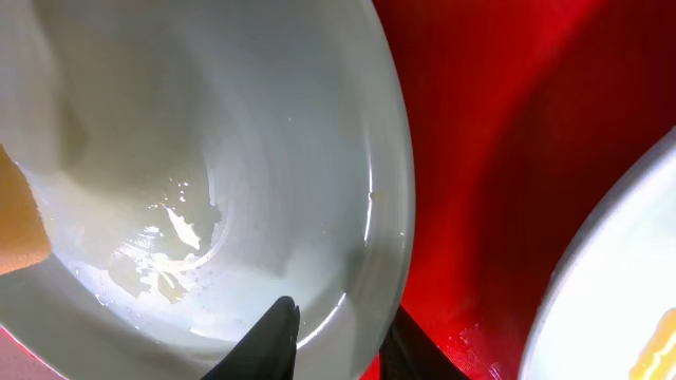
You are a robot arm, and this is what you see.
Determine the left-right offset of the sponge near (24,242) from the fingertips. left: 3.9 inches
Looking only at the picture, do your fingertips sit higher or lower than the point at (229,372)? higher
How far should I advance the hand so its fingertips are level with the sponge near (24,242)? around 0.7 inches
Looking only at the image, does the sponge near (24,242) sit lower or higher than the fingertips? higher
